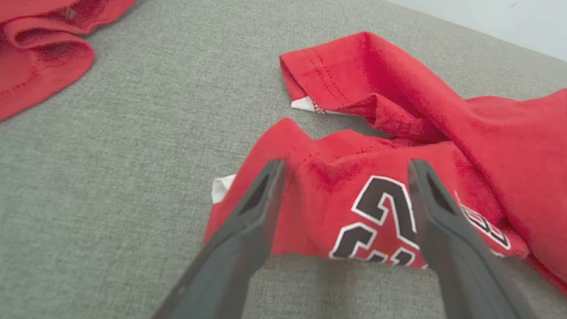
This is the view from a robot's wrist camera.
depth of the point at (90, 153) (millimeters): 147
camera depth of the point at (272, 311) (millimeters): 124
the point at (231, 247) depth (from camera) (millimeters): 79
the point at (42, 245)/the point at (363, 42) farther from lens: point at (363, 42)
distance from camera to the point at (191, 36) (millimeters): 200
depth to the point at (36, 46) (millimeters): 161
